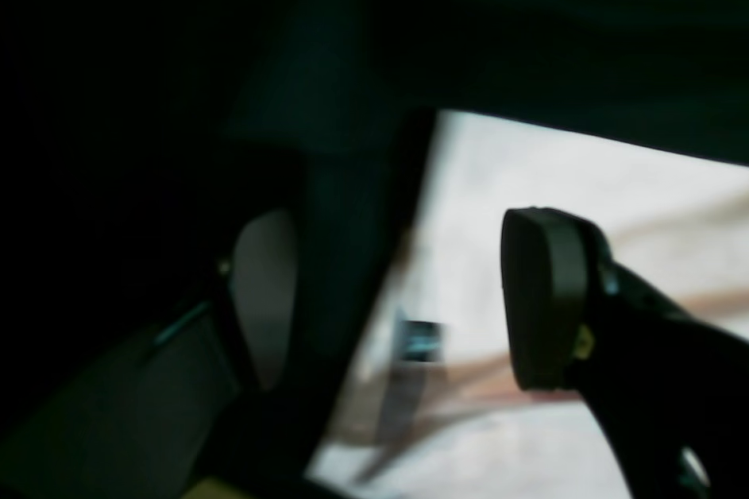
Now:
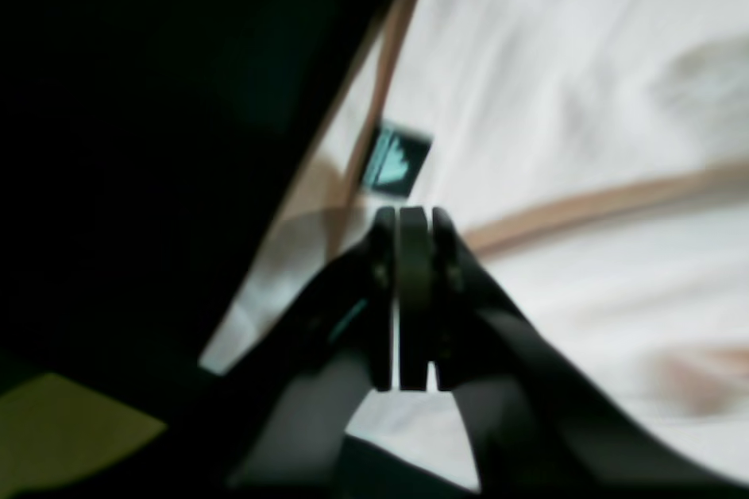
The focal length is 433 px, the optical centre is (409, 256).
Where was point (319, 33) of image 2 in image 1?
[378, 263]
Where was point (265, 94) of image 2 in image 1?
[351, 302]
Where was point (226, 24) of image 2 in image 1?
[326, 264]
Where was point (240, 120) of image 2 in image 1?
[338, 319]
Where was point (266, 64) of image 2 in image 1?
[350, 284]
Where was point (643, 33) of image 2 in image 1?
hidden
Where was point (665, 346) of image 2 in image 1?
hidden
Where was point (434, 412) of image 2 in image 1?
out of view
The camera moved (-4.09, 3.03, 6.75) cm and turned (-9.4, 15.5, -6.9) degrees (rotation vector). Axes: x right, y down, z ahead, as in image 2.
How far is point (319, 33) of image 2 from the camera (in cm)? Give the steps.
In image 1: (378, 263)
Lens distortion: small
With the camera's turn undone = (378, 263) rotated by (9.4, -15.5, 6.9) degrees = (258, 178)
Parallax in y = 178 − 33 = 145 px
Pixels from centre = 178 − 256 = -78 px
Depth = (focal length × move down − pixels from centre × move ahead) ÷ parallax = (433 × 3.03 − (-78) × 6.75) ÷ 145 = (1311.99 − (-526.5)) ÷ 145 = 1838.49 ÷ 145 = 12.7 cm
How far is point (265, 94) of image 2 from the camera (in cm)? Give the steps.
In image 1: (351, 302)
Lens distortion: small
With the camera's turn undone = (351, 302) rotated by (9.4, -15.5, 6.9) degrees = (223, 216)
Parallax in y = 216 − 94 = 122 px
Pixels from centre = 216 − 256 = -40 px
Depth = (focal length × move down − pixels from centre × move ahead) ÷ parallax = (433 × 3.03 − (-40) × 6.75) ÷ 122 = (1311.99 − (-270)) ÷ 122 = 1581.99 ÷ 122 = 13.0 cm
